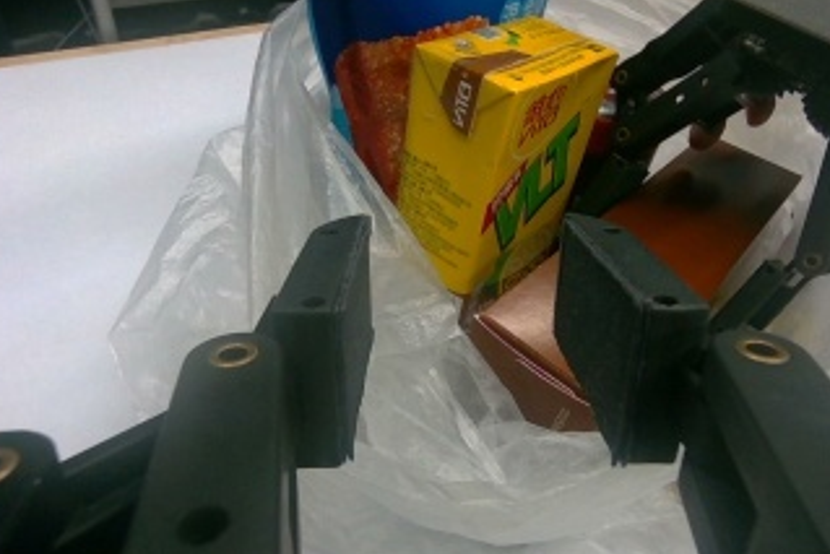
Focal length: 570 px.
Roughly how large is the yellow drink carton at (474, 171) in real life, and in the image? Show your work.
Physical size ≈ 9.9 cm
Edge pixels: (438, 274), (529, 16)
Size in pixels = √((529 − 438)² + (274 − 16)²) = 274 px
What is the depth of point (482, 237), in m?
0.201
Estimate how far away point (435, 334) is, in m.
0.206
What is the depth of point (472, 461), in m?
0.181
